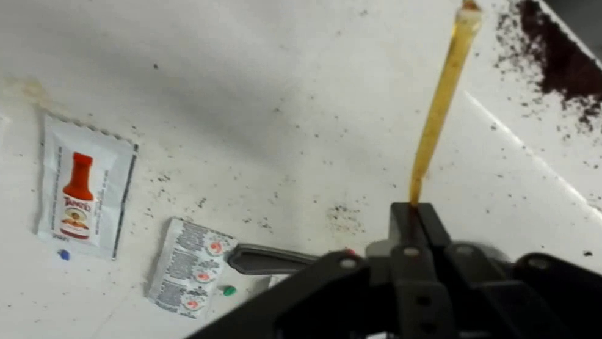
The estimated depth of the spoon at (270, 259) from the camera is 26 centimeters.
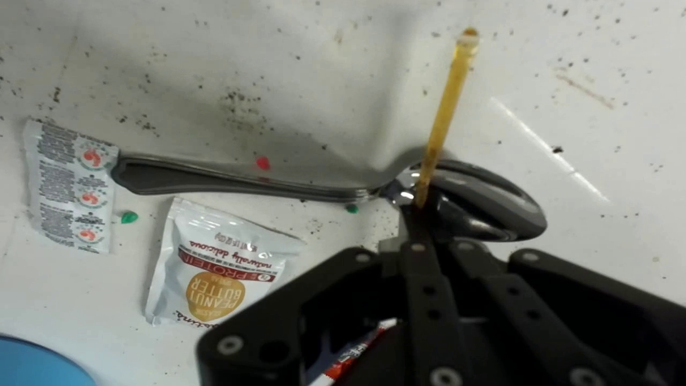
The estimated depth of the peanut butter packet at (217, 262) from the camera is 21 centimeters.
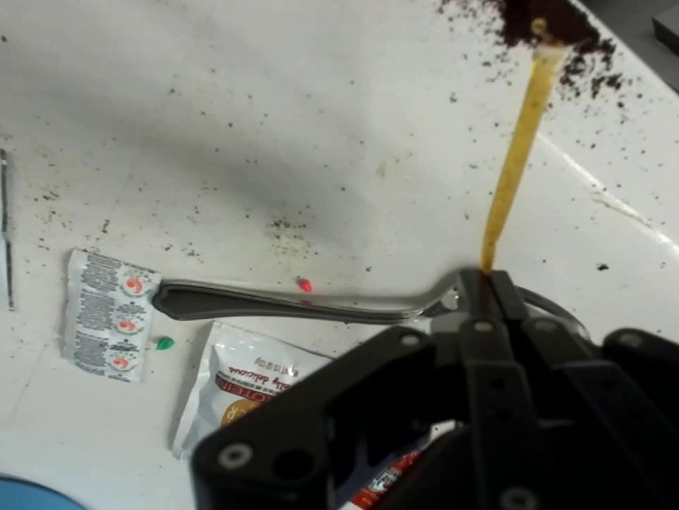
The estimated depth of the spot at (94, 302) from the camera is 25 centimeters.
